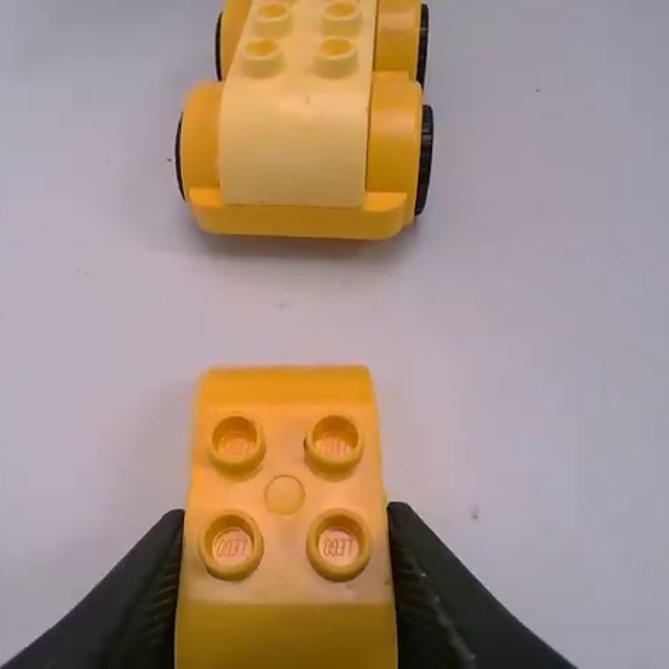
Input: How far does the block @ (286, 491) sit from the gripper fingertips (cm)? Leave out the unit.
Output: 1.2
